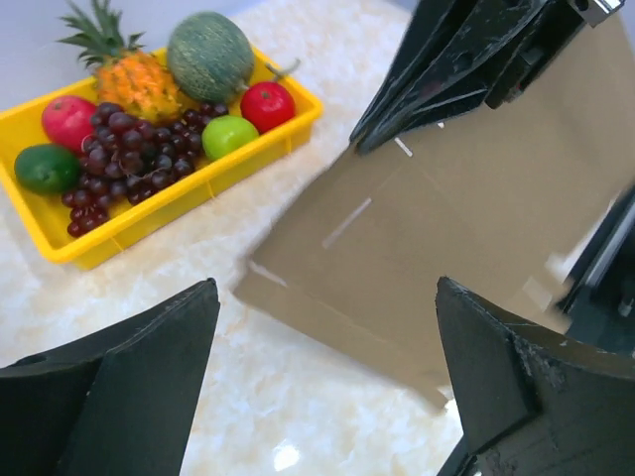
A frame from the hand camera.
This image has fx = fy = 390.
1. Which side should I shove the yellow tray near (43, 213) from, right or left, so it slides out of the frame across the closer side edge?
Right
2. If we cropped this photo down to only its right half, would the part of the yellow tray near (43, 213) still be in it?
No
